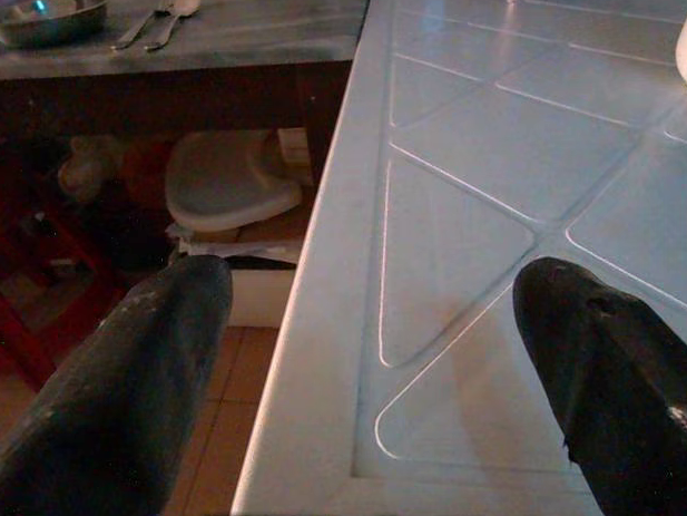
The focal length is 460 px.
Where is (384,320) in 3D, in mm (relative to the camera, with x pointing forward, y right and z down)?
(143, 13, 20)

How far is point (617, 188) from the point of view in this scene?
0.185 m

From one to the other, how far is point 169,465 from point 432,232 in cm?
12.8

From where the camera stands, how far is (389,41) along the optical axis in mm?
355

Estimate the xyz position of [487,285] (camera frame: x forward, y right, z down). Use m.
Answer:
(0.151, 0.048, 0.009)

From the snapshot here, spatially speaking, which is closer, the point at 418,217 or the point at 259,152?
the point at 418,217

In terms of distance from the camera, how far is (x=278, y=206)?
91.6cm

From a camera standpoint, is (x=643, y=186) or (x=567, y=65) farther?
(x=567, y=65)

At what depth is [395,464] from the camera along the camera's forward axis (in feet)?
0.352

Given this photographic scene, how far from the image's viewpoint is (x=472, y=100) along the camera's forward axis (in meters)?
0.258

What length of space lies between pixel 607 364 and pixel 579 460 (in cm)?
2.0

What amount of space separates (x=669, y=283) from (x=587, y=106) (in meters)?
0.133

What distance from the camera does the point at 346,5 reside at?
0.480m

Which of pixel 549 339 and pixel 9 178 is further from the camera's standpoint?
pixel 9 178

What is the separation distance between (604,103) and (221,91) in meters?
0.351

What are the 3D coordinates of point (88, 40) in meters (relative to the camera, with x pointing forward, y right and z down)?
(0.489, -0.276, -0.236)

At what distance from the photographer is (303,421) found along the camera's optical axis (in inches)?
4.65

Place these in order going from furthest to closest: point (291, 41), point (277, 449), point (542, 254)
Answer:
point (291, 41)
point (542, 254)
point (277, 449)

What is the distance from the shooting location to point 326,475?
107 millimetres

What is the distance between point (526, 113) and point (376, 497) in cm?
21.2

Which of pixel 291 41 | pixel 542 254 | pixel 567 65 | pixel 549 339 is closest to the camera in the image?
pixel 549 339

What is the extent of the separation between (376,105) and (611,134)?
0.125m

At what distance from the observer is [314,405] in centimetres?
12.2
